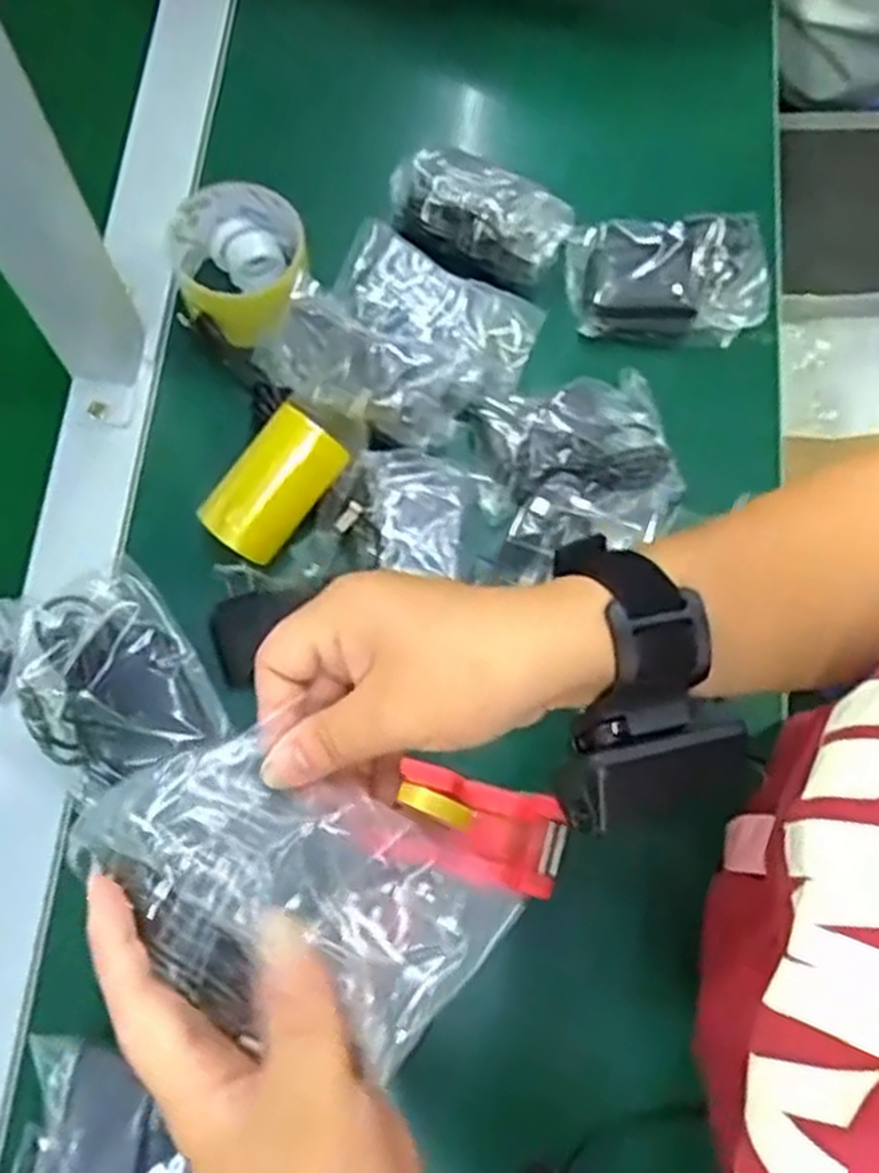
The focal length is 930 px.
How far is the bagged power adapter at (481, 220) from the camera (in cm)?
61.8
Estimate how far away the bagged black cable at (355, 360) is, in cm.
56.1
